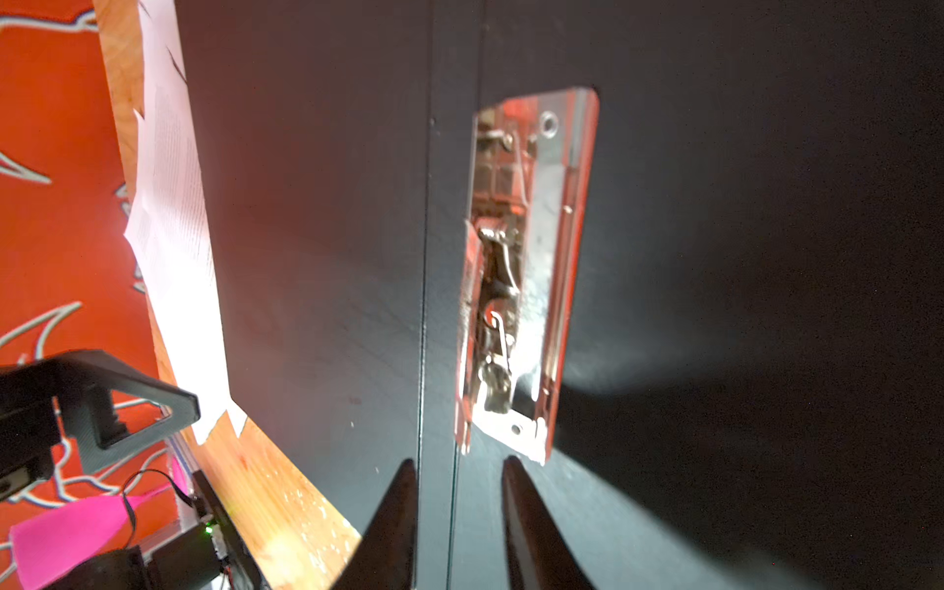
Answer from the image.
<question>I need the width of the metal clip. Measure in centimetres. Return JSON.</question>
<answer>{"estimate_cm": 3.4}</answer>
